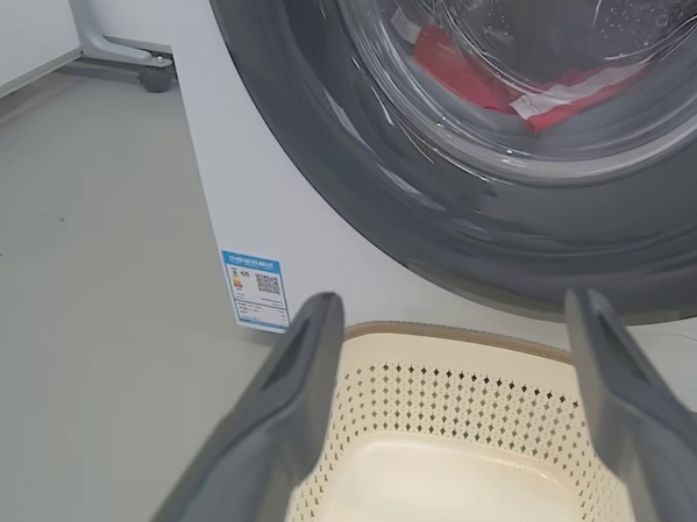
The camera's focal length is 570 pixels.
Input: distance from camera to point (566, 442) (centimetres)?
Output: It's about 46.1 centimetres away.
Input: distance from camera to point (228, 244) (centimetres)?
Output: It's about 55.8 centimetres away.
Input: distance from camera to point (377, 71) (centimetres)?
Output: It's about 39.3 centimetres away.
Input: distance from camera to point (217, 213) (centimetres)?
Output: It's about 53.4 centimetres away.
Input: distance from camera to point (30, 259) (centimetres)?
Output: It's about 73.1 centimetres away.
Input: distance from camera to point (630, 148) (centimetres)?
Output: It's about 36.4 centimetres away.
